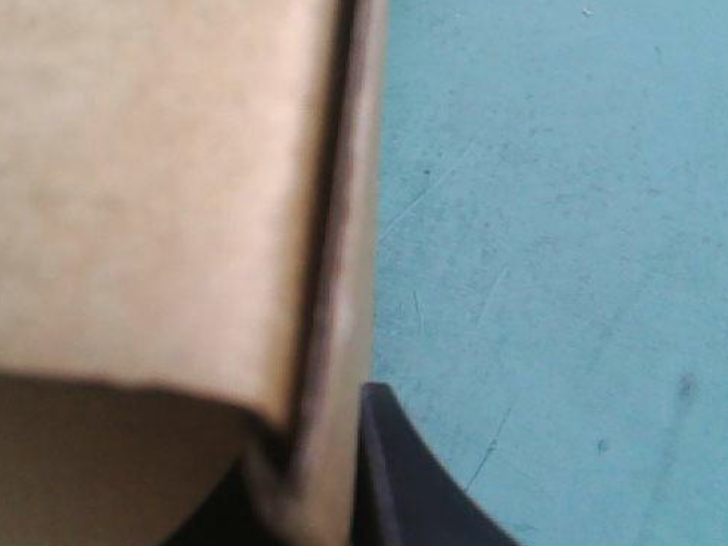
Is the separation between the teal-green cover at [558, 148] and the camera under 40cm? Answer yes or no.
Yes.
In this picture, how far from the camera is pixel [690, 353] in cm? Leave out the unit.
26.9
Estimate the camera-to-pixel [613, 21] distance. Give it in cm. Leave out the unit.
32.6
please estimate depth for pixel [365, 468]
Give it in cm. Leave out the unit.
9.5
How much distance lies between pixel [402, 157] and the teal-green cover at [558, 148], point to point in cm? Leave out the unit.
6.3
